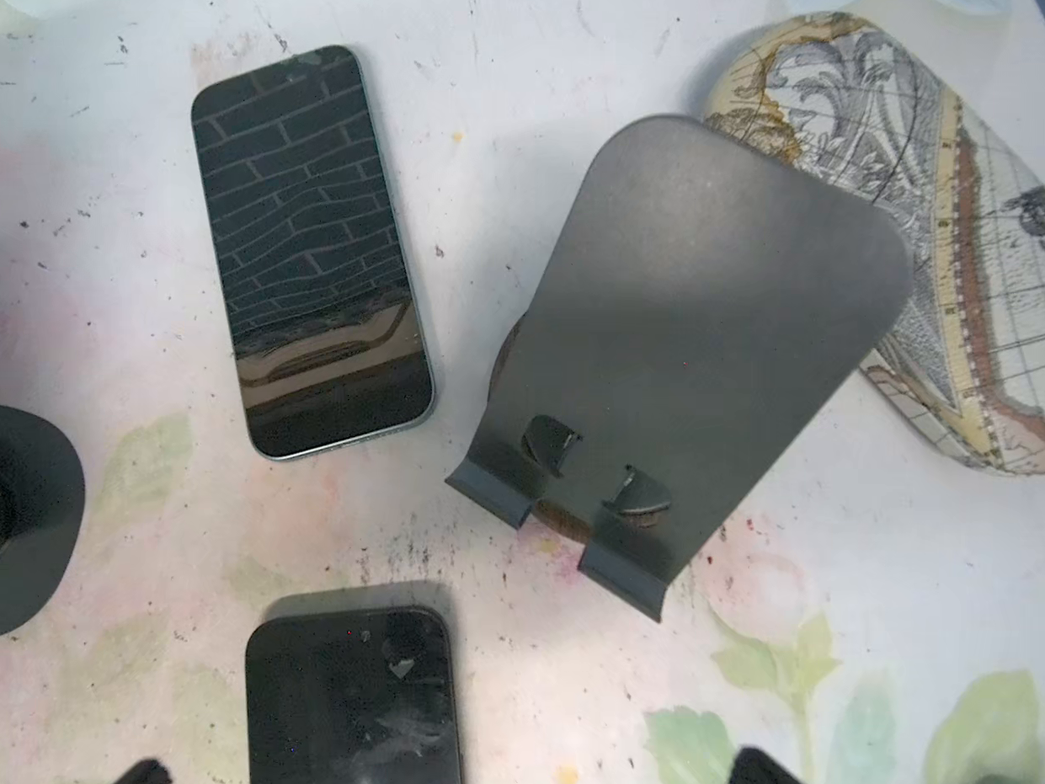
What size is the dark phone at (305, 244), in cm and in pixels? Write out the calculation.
Actual size ≈ 14.9 cm
Opposite edges: (266, 67), (349, 441)
Size in pixels = √((349 − 266)² + (441 − 67)²) = 383 px
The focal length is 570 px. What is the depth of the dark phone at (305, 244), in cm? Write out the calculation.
Distance from the camera = focal length × actual size ÷ size in pixels = 570 × 14.9 ÷ 383 = 22.2 cm
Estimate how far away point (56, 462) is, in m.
0.222
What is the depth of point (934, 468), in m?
0.196
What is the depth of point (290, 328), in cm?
21.7
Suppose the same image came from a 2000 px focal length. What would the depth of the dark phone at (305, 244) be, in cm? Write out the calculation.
Distance from the camera = focal length × actual size ÷ size in pixels = 2000 × 14.9 ÷ 383 = 77.8 cm
